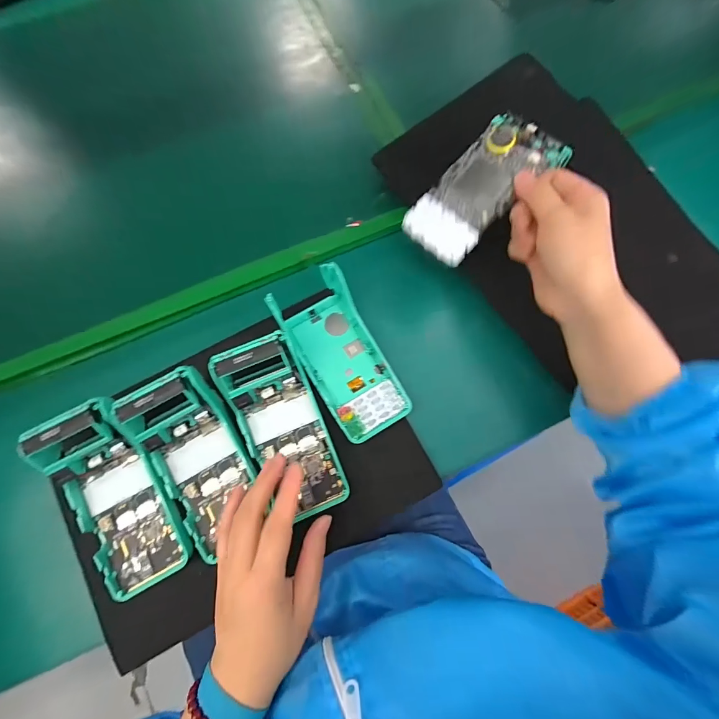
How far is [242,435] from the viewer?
34.4 cm

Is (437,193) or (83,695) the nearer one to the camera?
(437,193)

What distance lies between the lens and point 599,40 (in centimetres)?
70.5

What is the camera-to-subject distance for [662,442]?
0.288 metres

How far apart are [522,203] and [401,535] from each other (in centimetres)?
38.8

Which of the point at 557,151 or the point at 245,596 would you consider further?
the point at 557,151

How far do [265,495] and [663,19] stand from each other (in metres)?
0.942

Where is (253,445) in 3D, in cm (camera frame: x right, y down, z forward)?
(-10.6, 8.6, 34.9)

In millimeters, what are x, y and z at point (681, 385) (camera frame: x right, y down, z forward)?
(251, 21, 283)

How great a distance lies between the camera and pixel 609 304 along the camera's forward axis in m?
0.288

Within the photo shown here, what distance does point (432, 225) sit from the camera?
33.7 centimetres

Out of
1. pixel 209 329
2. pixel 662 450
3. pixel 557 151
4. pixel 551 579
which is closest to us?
pixel 662 450

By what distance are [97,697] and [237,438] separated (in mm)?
2034

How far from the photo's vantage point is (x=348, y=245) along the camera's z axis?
0.419m

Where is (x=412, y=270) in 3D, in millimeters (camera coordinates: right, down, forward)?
(66, -109, 453)

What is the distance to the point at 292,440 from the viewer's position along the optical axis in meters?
0.353

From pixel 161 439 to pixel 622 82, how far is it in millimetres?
966

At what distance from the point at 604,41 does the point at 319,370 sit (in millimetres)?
840

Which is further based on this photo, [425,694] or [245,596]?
[245,596]

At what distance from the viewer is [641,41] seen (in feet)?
2.165

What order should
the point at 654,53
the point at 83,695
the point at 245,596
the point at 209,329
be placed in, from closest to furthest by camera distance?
the point at 245,596 → the point at 209,329 → the point at 654,53 → the point at 83,695

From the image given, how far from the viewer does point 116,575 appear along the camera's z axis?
0.316 metres

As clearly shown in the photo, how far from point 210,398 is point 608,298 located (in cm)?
34.9
